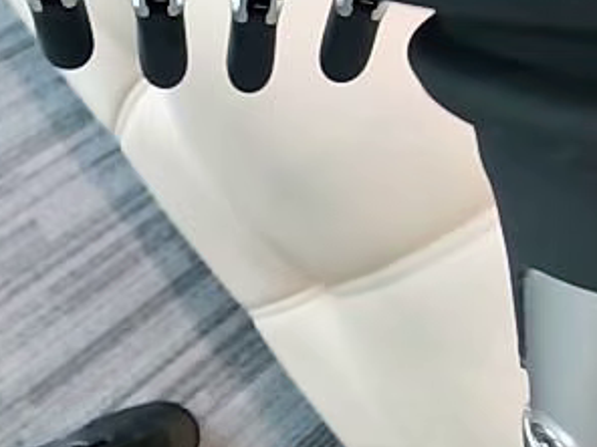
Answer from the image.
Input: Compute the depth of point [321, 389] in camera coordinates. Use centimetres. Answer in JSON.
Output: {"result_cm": 49.0}
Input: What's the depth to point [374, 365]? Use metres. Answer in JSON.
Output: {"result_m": 0.391}
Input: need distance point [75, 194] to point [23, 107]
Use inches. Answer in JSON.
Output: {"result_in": 3.9}
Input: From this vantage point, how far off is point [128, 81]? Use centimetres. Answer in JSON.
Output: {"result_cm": 43.6}
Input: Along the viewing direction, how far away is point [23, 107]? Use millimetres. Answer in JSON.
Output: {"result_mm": 580}
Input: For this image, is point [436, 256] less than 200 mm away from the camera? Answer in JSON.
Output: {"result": false}
